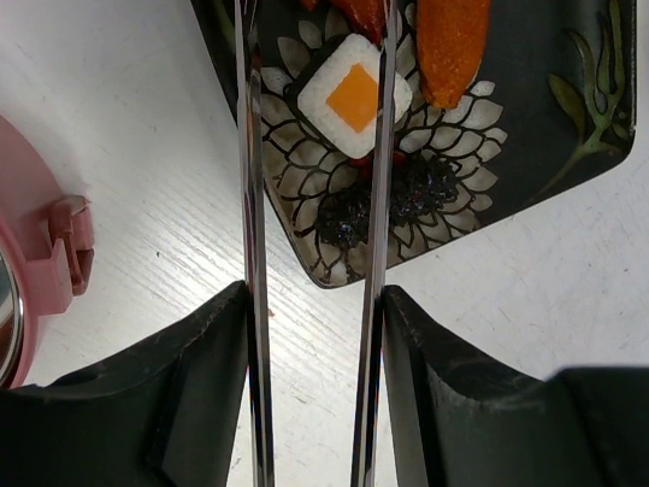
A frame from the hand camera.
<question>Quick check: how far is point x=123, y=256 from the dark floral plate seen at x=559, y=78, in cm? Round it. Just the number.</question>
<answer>23</answer>
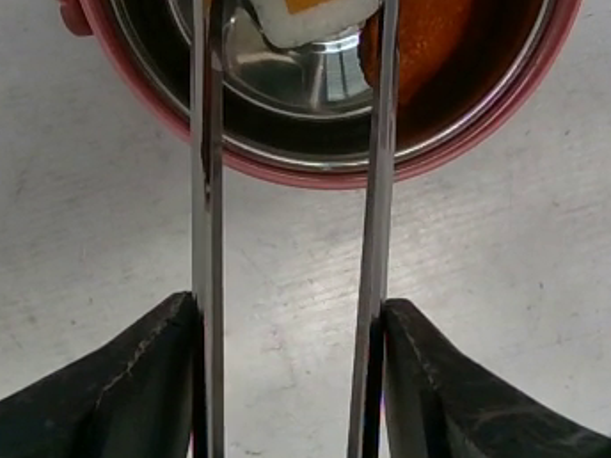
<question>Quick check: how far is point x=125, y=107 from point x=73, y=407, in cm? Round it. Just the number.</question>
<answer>19</answer>
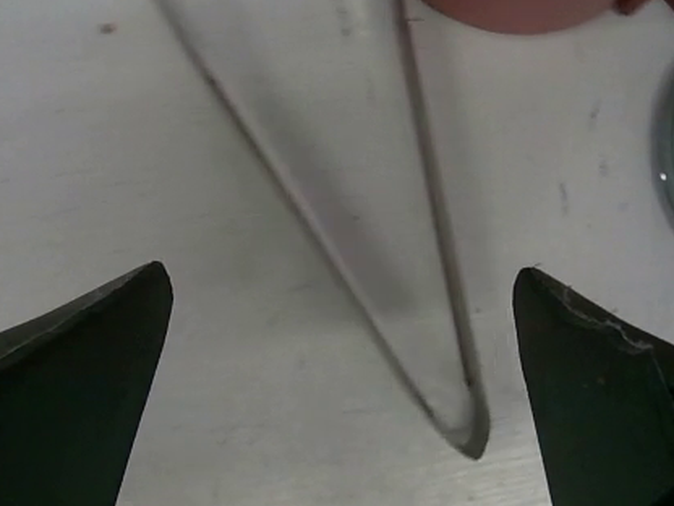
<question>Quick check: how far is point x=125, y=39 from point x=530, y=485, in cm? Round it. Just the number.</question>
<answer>28</answer>
